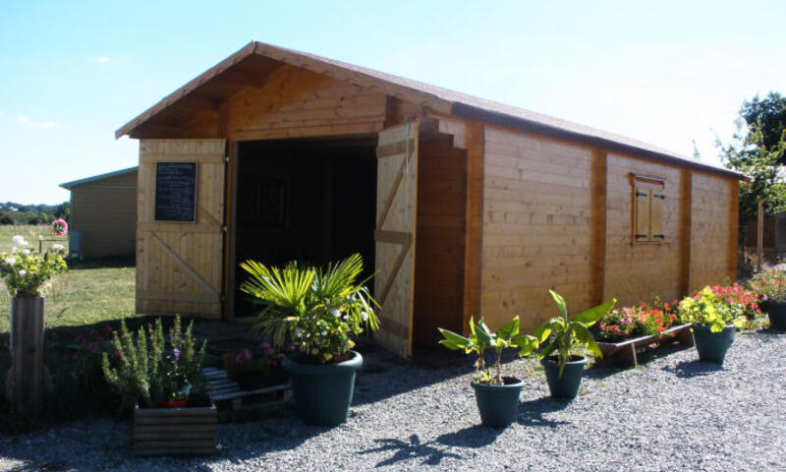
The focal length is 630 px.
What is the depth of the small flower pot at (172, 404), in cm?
415.4
